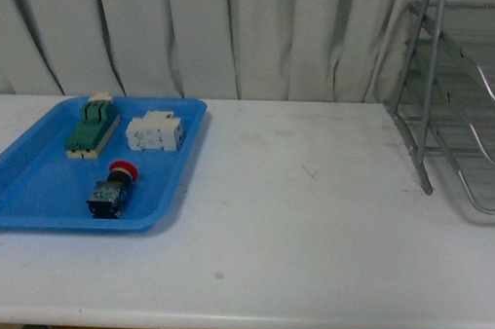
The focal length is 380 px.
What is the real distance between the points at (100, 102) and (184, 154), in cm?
20.3
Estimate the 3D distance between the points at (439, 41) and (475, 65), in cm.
10.4
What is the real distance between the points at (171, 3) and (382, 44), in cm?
36.3
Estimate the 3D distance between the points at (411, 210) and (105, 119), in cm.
49.1
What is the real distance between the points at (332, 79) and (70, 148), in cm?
45.6
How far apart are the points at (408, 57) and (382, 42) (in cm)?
5.6
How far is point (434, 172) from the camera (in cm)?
56.4
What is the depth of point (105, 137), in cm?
61.1
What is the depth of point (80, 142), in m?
0.571
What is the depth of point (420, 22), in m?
0.573
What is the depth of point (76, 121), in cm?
63.4
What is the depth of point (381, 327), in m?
0.403
